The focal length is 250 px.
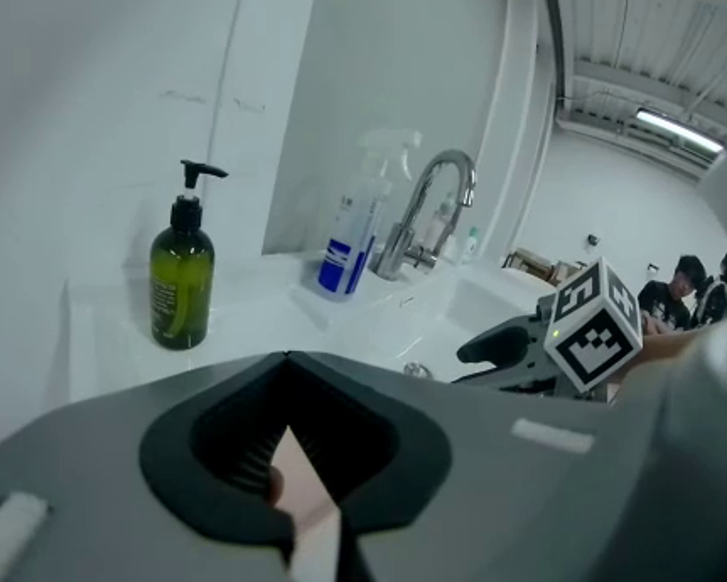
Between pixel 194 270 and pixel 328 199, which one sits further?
pixel 328 199

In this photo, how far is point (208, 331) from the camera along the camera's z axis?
0.253 m

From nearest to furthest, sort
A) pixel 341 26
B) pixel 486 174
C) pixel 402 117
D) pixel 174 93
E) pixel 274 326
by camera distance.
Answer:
pixel 174 93 → pixel 274 326 → pixel 341 26 → pixel 402 117 → pixel 486 174

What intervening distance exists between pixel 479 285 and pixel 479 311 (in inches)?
2.68

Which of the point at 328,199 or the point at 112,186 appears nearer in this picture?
the point at 112,186

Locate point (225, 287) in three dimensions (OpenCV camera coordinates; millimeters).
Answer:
(-171, 1, 288)

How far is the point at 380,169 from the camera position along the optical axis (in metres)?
0.303

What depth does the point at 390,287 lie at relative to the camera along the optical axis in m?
0.492

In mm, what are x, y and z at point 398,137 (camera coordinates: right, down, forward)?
(50, -176, 270)

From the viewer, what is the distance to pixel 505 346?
30.9 cm

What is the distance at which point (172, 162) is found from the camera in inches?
7.14

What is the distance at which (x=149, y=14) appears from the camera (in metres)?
0.082

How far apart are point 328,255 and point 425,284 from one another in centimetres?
28.8

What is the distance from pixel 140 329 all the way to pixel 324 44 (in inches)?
24.07

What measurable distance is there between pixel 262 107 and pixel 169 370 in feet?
0.981

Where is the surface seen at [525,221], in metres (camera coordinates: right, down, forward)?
(2.285, -0.841, 3.360)

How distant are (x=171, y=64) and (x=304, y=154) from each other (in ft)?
1.232

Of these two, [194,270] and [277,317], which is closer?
[194,270]

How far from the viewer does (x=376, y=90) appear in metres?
0.557

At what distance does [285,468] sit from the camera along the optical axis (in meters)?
0.191

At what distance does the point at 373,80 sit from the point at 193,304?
68.1 cm

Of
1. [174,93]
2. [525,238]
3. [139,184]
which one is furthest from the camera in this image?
[525,238]

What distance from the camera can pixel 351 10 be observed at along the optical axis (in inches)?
14.45
